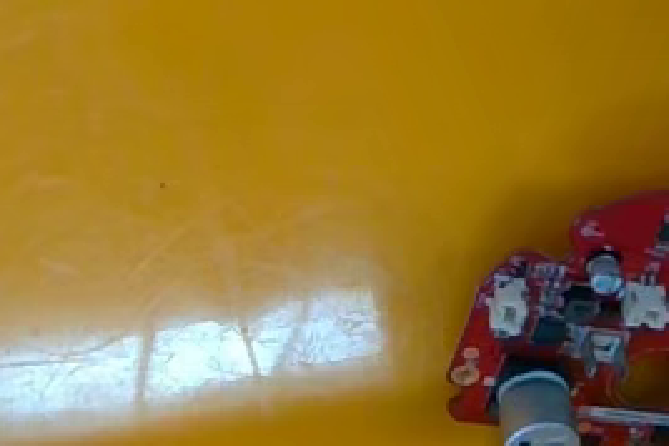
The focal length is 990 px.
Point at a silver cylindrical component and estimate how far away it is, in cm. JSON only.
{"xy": [534, 419], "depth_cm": 19.8}
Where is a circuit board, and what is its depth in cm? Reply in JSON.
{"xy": [652, 324], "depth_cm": 19.6}
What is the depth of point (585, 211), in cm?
18.9
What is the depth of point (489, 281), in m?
0.195
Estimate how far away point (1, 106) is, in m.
0.181
